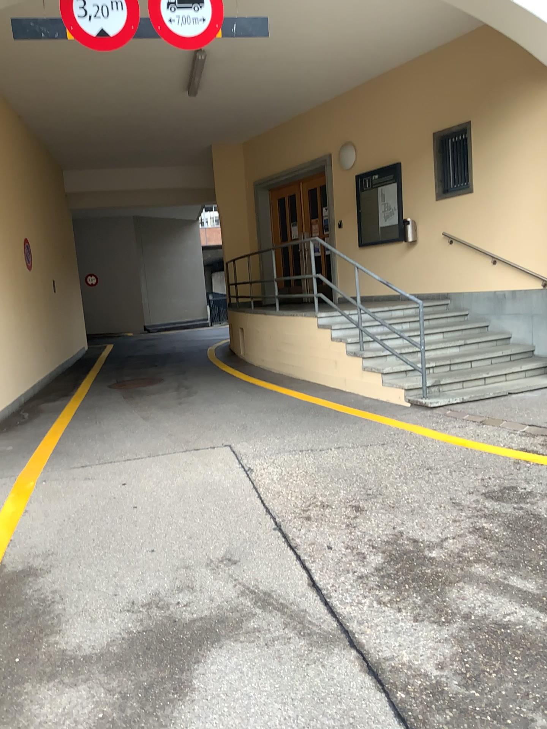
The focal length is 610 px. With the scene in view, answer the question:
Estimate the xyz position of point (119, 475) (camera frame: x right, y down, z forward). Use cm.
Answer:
(-119, 93, 472)

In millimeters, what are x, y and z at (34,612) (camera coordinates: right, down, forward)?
(-1155, 1241, 2939)

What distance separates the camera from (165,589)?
3045 millimetres

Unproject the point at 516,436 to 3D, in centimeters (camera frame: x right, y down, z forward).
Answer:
(200, 65, 497)

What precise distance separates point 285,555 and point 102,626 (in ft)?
3.30

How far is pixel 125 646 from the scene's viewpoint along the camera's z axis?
8.61ft

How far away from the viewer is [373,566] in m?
3.10

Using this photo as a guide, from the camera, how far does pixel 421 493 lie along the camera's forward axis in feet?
13.2

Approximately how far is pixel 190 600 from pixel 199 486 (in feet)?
4.90

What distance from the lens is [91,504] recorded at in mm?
4191

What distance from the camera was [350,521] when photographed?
3.66 m

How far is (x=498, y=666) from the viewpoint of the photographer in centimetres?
231

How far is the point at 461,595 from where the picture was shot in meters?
2.80

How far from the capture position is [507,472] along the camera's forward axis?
4.28 m

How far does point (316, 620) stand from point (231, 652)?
16.0 inches
